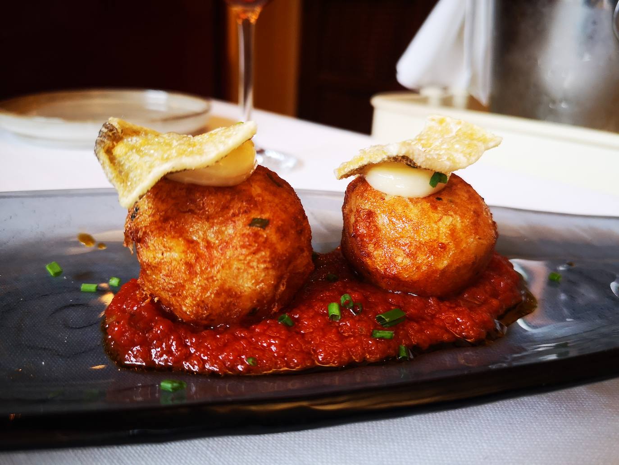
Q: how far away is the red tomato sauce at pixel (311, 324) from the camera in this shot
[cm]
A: 20.5
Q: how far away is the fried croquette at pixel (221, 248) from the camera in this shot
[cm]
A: 20.0
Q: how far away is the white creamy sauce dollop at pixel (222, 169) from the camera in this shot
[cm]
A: 20.0
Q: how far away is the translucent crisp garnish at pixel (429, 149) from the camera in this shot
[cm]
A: 22.2
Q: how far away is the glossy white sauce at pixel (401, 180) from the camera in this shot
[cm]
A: 21.7
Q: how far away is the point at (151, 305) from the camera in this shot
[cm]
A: 21.0
